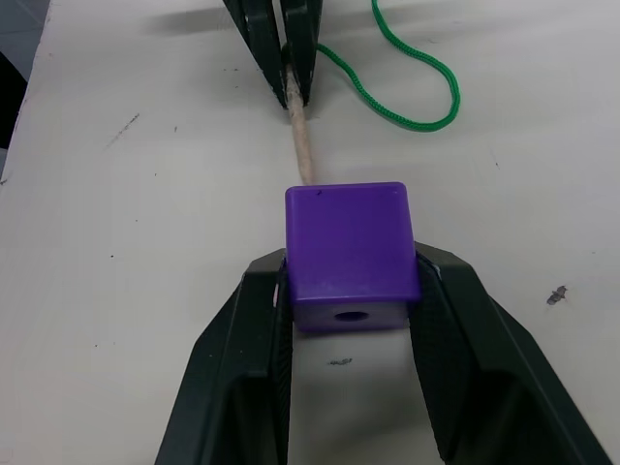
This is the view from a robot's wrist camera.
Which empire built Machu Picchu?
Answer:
Machu Picchu was built by the Inca Empire.
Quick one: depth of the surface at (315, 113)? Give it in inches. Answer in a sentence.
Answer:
In this image, the depth of the surface at (315, 113) is roughly 5.2 inches.
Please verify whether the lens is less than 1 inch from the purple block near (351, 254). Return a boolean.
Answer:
false
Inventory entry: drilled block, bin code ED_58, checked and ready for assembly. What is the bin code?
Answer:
The bin code is ED_58.
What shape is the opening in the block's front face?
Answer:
Round
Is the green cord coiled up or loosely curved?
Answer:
Loosely curved
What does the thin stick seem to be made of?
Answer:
Wood
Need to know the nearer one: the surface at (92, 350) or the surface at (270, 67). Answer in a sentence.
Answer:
Checking the surface at (92, 350) against the surface at (270, 67), the one with less depth is the surface at (92, 350).
